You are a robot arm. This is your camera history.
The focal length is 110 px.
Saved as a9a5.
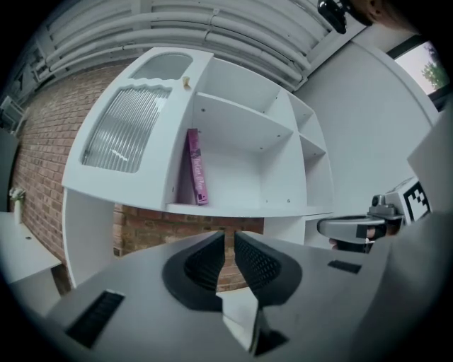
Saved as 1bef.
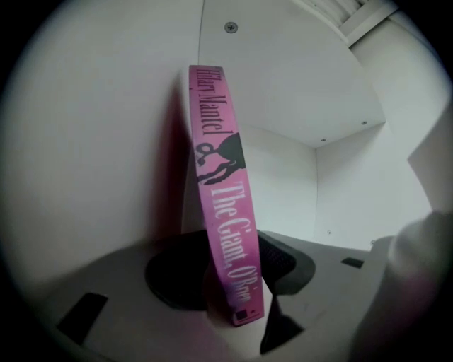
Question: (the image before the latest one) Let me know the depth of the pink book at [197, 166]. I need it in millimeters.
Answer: 300 mm.

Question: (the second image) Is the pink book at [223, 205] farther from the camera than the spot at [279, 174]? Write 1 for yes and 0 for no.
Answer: 0

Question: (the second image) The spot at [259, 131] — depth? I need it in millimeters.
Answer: Looks like 252 mm.

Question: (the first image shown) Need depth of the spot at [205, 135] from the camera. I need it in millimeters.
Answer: Maybe 454 mm.

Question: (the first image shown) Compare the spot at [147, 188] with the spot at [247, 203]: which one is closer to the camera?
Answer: I'd say the spot at [147, 188].

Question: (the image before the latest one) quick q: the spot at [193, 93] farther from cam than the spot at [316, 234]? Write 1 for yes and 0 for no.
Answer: 0

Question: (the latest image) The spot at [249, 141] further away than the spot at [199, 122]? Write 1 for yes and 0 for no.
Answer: 1

